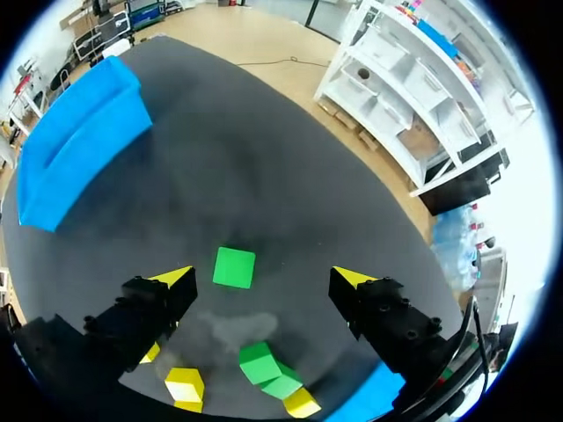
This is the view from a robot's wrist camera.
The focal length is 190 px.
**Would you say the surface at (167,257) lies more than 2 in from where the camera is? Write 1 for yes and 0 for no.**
1

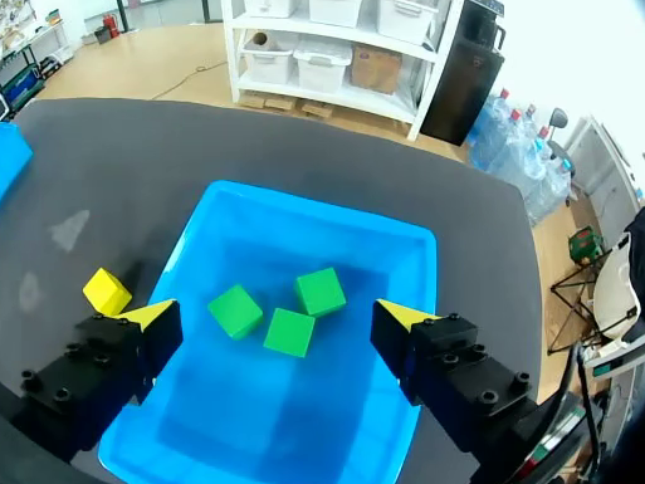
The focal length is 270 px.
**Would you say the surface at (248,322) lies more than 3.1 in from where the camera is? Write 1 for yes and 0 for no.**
1

